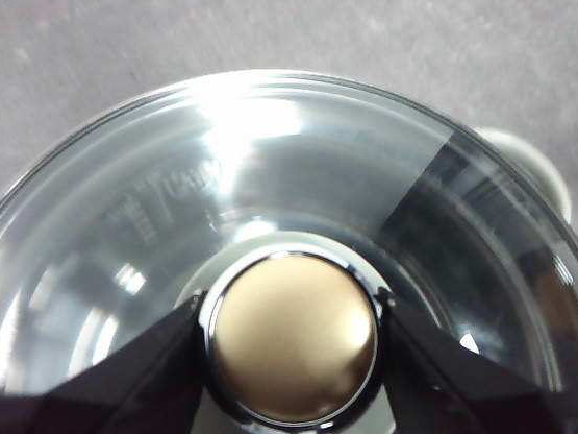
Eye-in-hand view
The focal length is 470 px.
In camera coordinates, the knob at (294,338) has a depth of 10 centimetres.
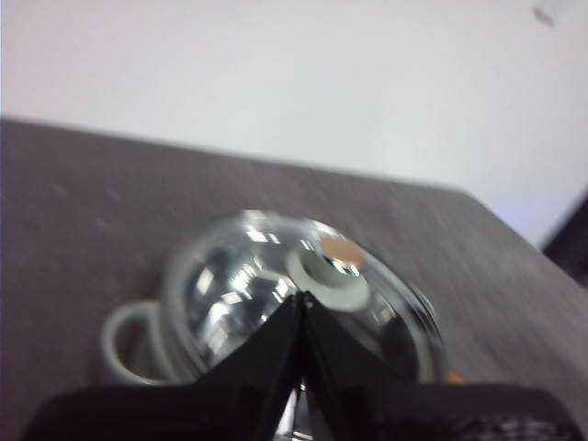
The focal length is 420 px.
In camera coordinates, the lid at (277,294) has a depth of 39 centimetres.
